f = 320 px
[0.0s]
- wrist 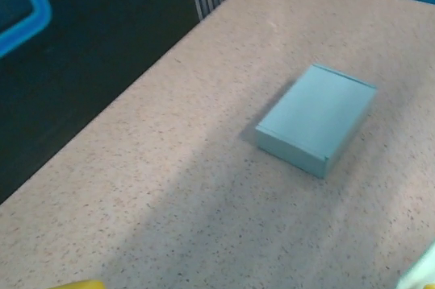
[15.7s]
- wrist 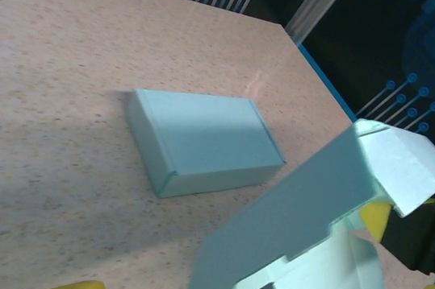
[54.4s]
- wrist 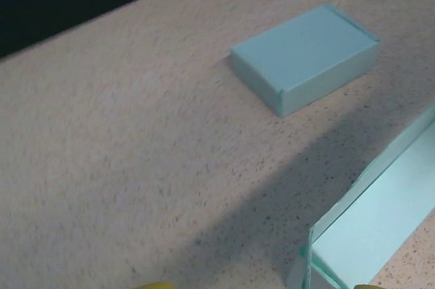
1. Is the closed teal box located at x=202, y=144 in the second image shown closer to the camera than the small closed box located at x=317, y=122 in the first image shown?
yes
